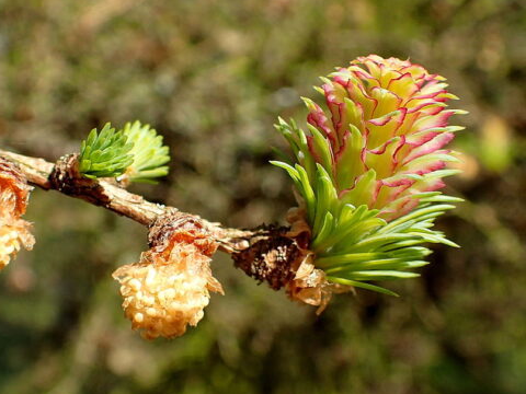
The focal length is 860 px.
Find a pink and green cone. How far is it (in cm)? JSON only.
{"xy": [373, 169], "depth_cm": 7.9}
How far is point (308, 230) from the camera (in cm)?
8.3
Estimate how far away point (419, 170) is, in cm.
7.9
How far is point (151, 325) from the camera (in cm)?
7.3
